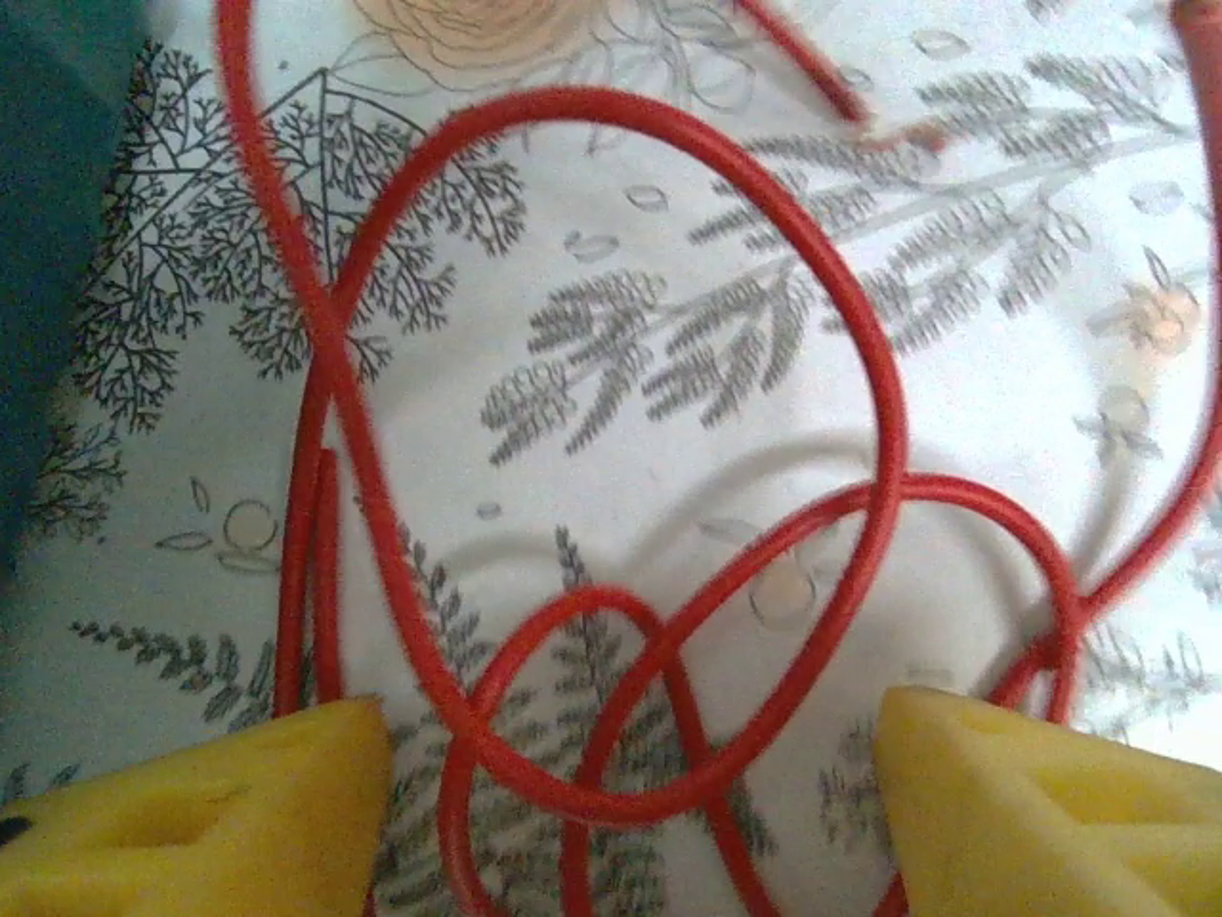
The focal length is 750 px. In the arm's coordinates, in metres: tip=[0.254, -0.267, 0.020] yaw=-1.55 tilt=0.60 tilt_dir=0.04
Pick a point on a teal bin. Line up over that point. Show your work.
Teal bin: pixel (69, 48)
Where the gripper would land: (632, 726)
Gap right in the image: about -0.066 m
Gap up in the image: about 0.083 m
Image right, in the arm's axes = (cos(yaw), sin(yaw)) = (cos(-1.55), sin(-1.55)) = (0.021, -1.000)
Image up, in the arm's axes = (-sin(yaw), cos(yaw)) = (1.000, 0.021)
Move = gap right * image right + gap up * image up = -0.066 * (0.021, -1.000) + 0.083 * (1.000, 0.021) = (0.082, 0.068) m
Goal = tip + move = (0.254, -0.267) + (0.082, 0.068) = (0.336, -0.199) m
Distance to move = sqrt(0.082^2 + 0.068^2) = 0.107 m
Lined up already (within 0.02 m)? 0.107 >= 0.02, so no
